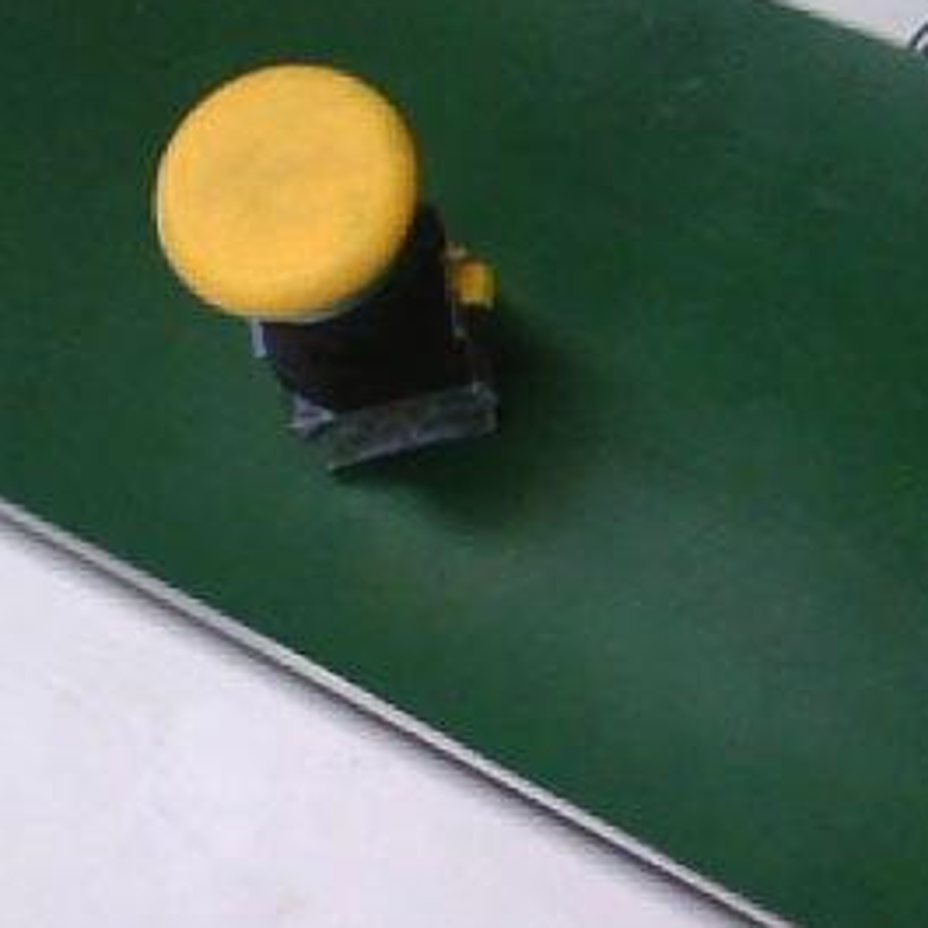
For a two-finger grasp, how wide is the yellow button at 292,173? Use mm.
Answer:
~35 millimetres
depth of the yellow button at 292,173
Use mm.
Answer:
~227 millimetres
